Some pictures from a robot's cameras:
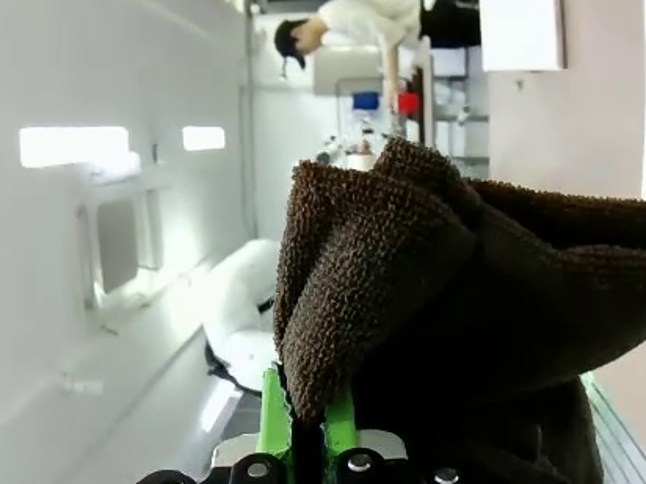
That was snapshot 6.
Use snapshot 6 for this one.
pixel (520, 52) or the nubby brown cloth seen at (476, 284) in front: nubby brown cloth seen at (476, 284)
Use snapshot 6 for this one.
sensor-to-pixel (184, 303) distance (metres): 4.34
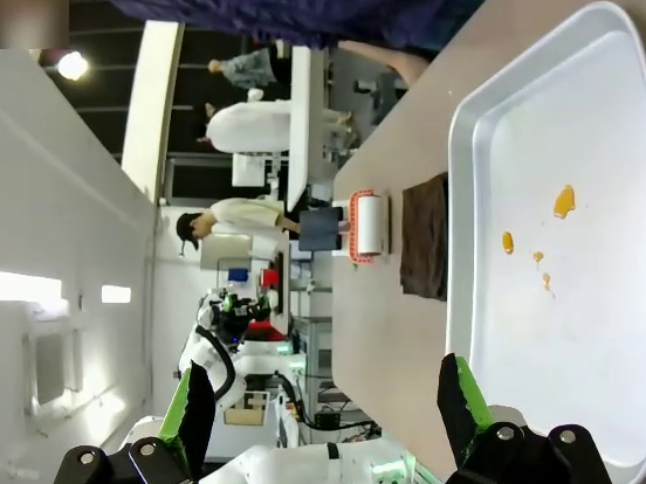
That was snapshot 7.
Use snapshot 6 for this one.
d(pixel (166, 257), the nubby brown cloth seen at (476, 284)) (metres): 4.06
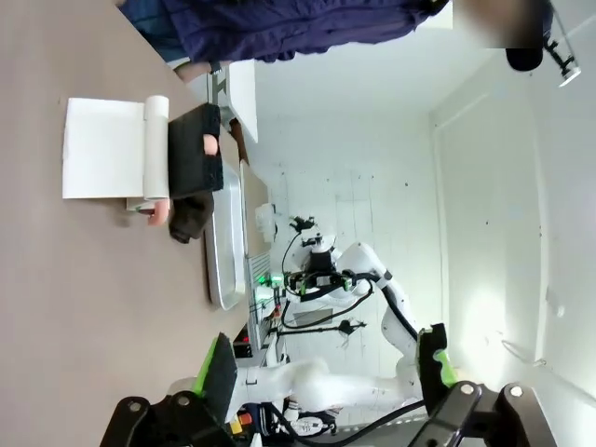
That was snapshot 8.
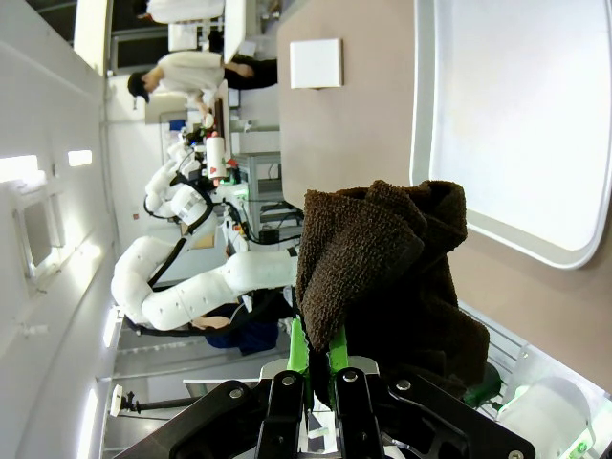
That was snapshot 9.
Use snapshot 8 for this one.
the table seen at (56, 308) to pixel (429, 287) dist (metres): 4.37
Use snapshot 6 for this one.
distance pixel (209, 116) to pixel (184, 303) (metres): 1.73
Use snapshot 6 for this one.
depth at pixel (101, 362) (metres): 2.98
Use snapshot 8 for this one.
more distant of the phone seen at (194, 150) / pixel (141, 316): pixel (141, 316)
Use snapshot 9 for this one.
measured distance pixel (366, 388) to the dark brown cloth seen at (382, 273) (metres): 0.04
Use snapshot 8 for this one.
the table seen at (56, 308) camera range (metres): 0.24
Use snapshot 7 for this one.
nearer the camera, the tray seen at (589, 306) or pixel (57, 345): tray seen at (589, 306)
